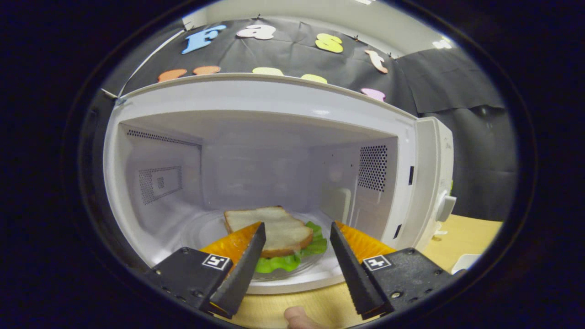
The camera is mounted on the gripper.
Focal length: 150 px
1. Looking at this photo, what's the depth of the spot at pixel (226, 160)?
(A) 0.800m
(B) 0.220m
(C) 0.520m
(D) 0.338m
D
2. Does the spot at pixel (388, 120) appear closer to the camera than the microwave at (274, 98) in this picture?
(A) No
(B) Yes
A
3. Which is farther away in this picture, the spot at pixel (350, 88) or the spot at pixel (229, 70)?
(A) the spot at pixel (350, 88)
(B) the spot at pixel (229, 70)
A
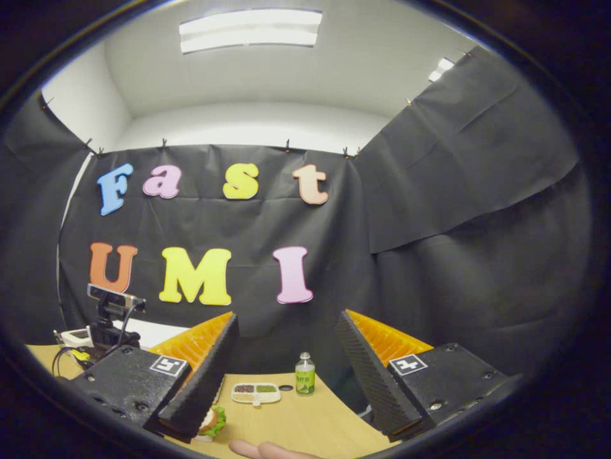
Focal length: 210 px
4. Looking at this photo, what's the depth of the spot at pixel (450, 268)?
(A) 0.268m
(B) 0.573m
B
5. Does the spot at pixel (263, 118) appear closer to the camera than the spot at pixel (272, 310) in this picture?
(A) No
(B) Yes
A
6. Which is farther away in this picture, the spot at pixel (167, 119) or the spot at pixel (316, 97)?
(A) the spot at pixel (167, 119)
(B) the spot at pixel (316, 97)
B
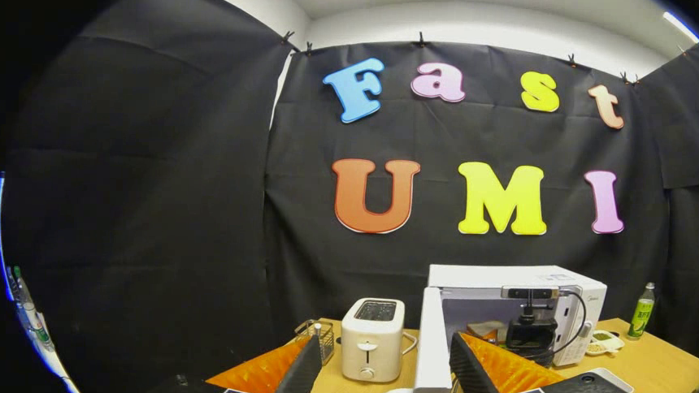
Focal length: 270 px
7. Looking at this photo, what's the depth of the spot at pixel (365, 172)?
(A) 0.917m
(B) 0.442m
(C) 0.213m
A
8. Does the open door at (433, 353) appear closer to the camera than the spot at pixel (204, 205) in this picture?
(A) No
(B) Yes
B
